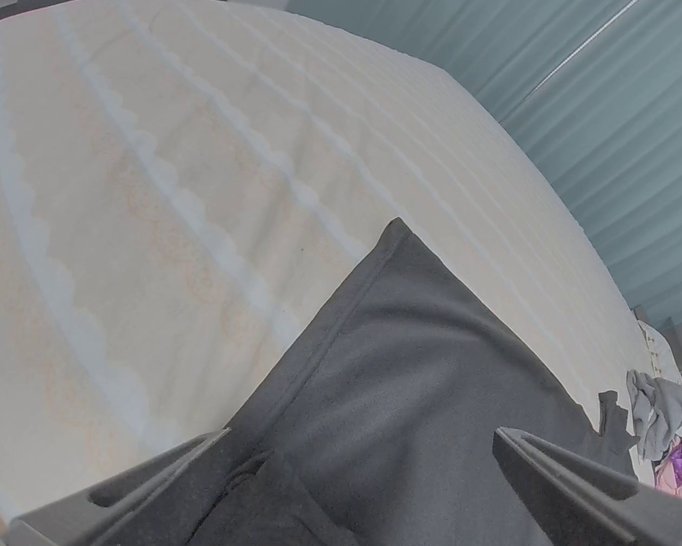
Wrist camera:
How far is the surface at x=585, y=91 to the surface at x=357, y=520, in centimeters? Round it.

169 cm

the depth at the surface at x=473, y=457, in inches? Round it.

6 in

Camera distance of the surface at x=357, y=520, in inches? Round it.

4 in

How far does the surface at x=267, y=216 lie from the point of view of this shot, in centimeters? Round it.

17 cm

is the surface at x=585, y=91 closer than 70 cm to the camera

no

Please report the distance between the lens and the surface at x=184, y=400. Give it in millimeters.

102 mm

